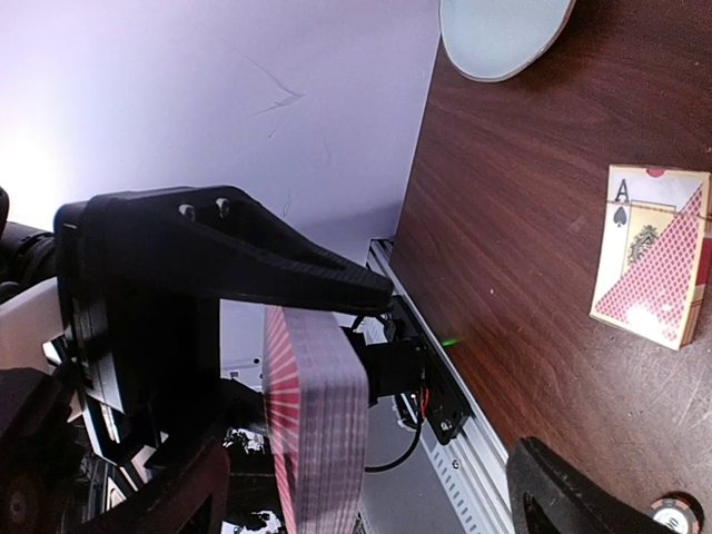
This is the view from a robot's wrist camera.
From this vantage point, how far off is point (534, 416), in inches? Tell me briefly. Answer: Somewhere near 10.4 inches.
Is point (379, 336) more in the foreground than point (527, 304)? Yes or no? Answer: no
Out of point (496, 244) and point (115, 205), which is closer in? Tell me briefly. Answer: The closer one is point (115, 205).
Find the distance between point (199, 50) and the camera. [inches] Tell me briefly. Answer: I'd estimate 14.4 inches.
